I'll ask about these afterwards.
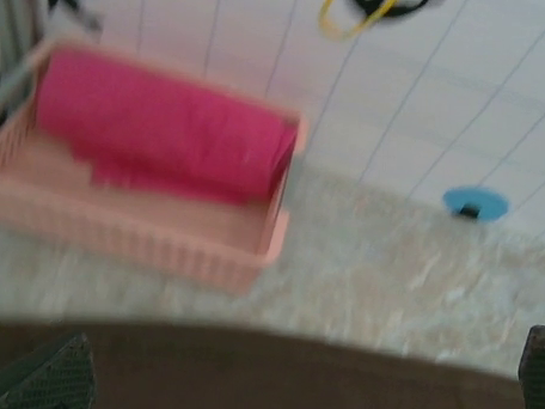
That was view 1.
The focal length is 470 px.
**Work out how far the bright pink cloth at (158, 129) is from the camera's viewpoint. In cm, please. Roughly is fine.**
48 centimeters

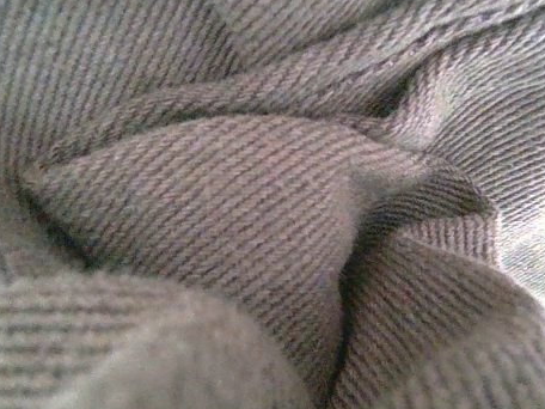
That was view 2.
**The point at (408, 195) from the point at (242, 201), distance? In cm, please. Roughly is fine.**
3 centimeters

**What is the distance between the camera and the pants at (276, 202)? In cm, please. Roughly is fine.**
7 centimeters

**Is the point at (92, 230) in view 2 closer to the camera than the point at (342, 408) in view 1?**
yes

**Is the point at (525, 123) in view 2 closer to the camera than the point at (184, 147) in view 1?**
yes

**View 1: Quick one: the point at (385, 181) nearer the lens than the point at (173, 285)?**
no

